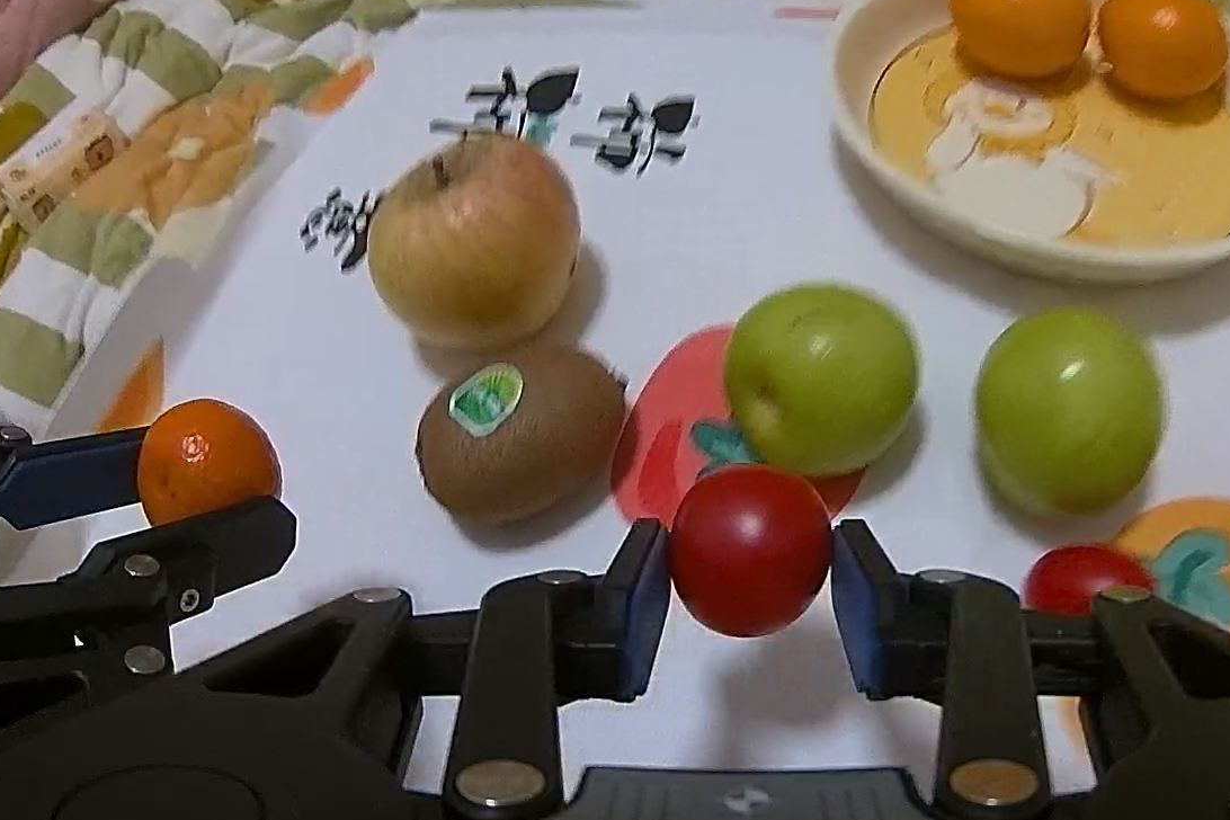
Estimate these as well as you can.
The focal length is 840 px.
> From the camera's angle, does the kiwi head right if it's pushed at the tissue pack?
no
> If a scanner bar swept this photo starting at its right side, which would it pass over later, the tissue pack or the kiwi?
the tissue pack
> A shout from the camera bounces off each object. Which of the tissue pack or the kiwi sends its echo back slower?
the tissue pack
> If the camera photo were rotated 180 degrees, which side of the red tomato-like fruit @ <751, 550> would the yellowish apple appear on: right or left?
right
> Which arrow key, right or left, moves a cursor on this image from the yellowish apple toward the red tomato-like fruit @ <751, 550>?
right
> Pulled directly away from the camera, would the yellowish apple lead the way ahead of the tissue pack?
no
